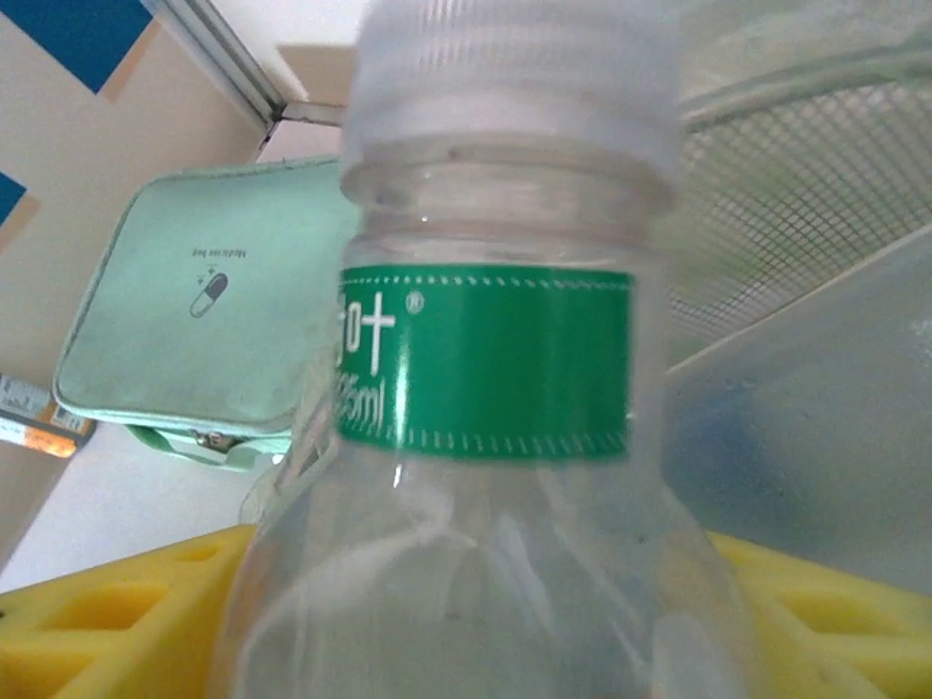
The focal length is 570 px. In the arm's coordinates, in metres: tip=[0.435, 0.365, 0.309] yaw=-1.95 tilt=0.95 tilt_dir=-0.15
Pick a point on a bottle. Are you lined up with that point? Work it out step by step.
Bottle: pixel (487, 542)
Going straight down, the gripper lands at: (471, 554)
Gap right in the picture: about 0.012 m
Gap up in the picture: about -0.002 m
Picture right, in the arm's axes = (cos(yaw), sin(yaw)) = (cos(-1.95), sin(-1.95)) = (-0.370, -0.929)
Picture up, in the arm's axes = (-sin(yaw), cos(yaw)) = (0.929, -0.370)
Move = gap right * picture right + gap up * picture up = 0.012 * (-0.370, -0.929) + (-0.002) * (0.929, -0.370) = (-0.006, -0.010) m
Target = tip + move = (0.435, 0.365) + (-0.006, -0.010) = (0.429, 0.355) m
Length of the move = sqrt((-0.006)^2 + (-0.010)^2) = 0.012 m
Lined up (within 0.02 m)? 0.012 < 0.02, so yes
